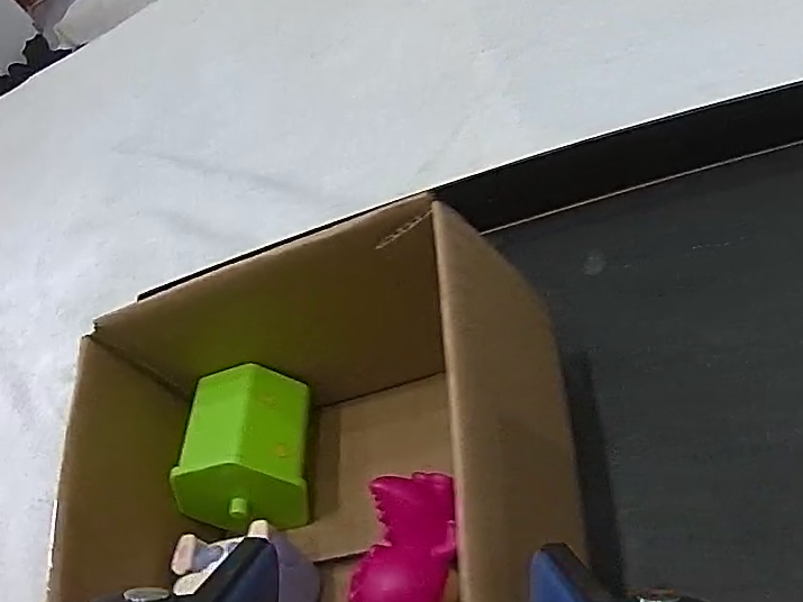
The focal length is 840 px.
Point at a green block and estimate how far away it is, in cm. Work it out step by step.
Pixel: (238, 471)
Edges: (182, 448), (303, 448)
Apparent span = 303 - 182 = 121 px
Real span ≈ 4.4 cm
Depth = focal length * real span / apparent span = 840 * 4.4 / 121 = 30.5 cm
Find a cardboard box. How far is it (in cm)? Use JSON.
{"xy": [368, 303], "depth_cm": 28.2}
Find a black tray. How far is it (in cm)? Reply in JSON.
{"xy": [730, 268], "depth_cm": 29.3}
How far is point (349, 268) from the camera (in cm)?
26.8
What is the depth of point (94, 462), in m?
0.274
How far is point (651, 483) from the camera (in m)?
0.273
